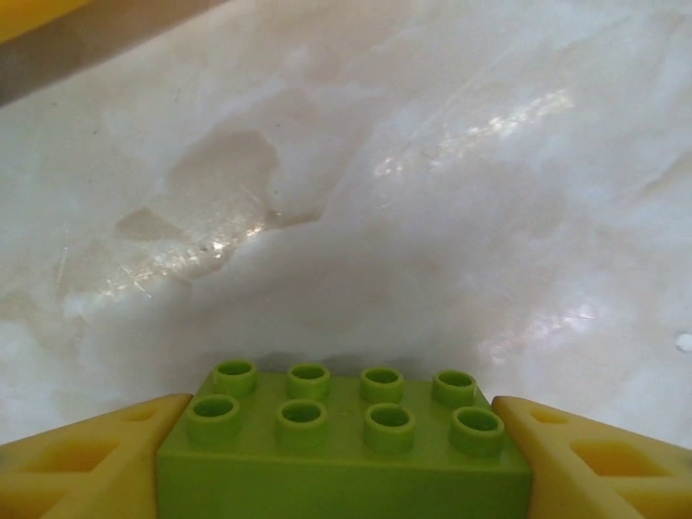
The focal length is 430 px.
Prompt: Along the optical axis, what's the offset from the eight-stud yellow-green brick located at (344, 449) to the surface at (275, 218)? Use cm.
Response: 2.6

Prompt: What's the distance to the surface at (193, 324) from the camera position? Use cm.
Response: 10.3

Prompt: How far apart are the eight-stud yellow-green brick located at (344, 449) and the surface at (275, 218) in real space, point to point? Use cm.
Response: 5.2

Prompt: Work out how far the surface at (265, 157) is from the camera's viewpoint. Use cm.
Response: 9.6

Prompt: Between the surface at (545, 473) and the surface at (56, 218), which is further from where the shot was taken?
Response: surface at (56, 218)

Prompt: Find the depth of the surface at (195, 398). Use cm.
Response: 8.2

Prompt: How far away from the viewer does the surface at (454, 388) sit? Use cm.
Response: 8.8

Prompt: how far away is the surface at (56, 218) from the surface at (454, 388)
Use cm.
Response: 9.5

